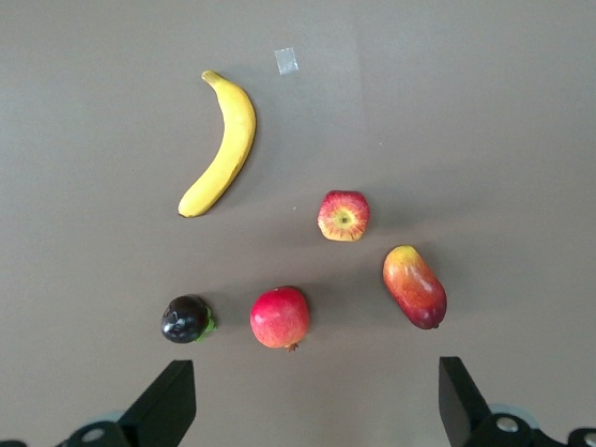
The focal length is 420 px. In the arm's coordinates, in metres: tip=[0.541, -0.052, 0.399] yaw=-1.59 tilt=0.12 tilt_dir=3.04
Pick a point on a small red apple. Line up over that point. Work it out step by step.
Small red apple: at (344, 214)
Where the gripper would land: (340, 203)
Offset right in the image ≈ 0.004 m
Offset up in the image ≈ -0.013 m
Image right, in the arm's axes = (cos(yaw), sin(yaw)) = (cos(-1.59), sin(-1.59)) = (-0.019, -1.000)
Image up, in the arm's axes = (-sin(yaw), cos(yaw)) = (1.000, -0.019)
Move = offset right × image right + offset up × image up = 0.004 × (-0.019, -1.000) + (-0.013) × (1.000, -0.019) = (-0.013, -0.004) m
Goal = tip + move = (0.541, -0.052) + (-0.013, -0.004) = (0.528, -0.056) m
Distance to move = √((-0.013)² + (-0.004)²) = 0.014 m
Lined up before the move (within 0.02 m)? 0.014 < 0.02, so yes
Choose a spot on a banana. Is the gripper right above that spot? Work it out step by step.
Banana: at (225, 168)
Where the gripper would land: (340, 203)
Offset right in the image ≈ -0.145 m
Offset up in the image ≈ 0.042 m
Image right, in the arm's axes = (cos(yaw), sin(yaw)) = (cos(-1.59), sin(-1.59)) = (-0.019, -1.000)
Image up, in the arm's axes = (-sin(yaw), cos(yaw)) = (1.000, -0.019)
Move = offset right × image right + offset up × image up = -0.145 × (-0.019, -1.000) + 0.042 × (1.000, -0.019) = (0.045, 0.144) m
Goal = tip + move = (0.541, -0.052) + (0.045, 0.144) = (0.586, 0.092) m
Distance to move = √(0.045² + 0.144²) = 0.151 m
Lined up (within 0.02 m)? 0.151 ≥ 0.02, so no
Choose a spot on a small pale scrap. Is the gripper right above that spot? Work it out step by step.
Small pale scrap: at (286, 61)
Where the gripper would land: (340, 203)
Offset right in the image ≈ -0.066 m
Offset up in the image ≈ 0.174 m
Image right, in the arm's axes = (cos(yaw), sin(yaw)) = (cos(-1.59), sin(-1.59)) = (-0.019, -1.000)
Image up, in the arm's axes = (-sin(yaw), cos(yaw)) = (1.000, -0.019)
Move = offset right × image right + offset up × image up = -0.066 × (-0.019, -1.000) + 0.174 × (1.000, -0.019) = (0.175, 0.063) m
Goal = tip + move = (0.541, -0.052) + (0.175, 0.063) = (0.716, 0.011) m
Distance to move = √(0.175² + 0.063²) = 0.186 m
Lined up (within 0.02 m)? 0.186 ≥ 0.02, so no
